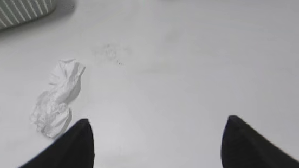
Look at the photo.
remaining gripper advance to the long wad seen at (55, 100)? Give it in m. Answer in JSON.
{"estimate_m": 0.245}
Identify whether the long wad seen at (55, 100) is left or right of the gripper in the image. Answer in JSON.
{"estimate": "left"}
